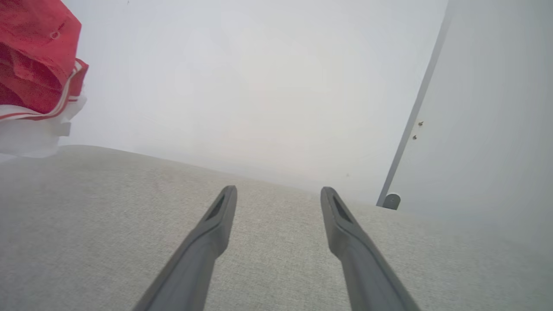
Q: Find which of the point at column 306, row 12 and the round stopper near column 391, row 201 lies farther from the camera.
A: The round stopper near column 391, row 201 is farther.
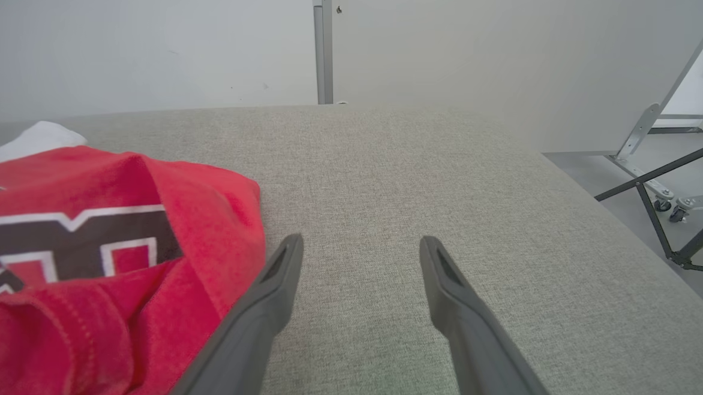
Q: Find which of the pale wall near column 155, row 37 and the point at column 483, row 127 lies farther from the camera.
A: The pale wall near column 155, row 37 is farther.
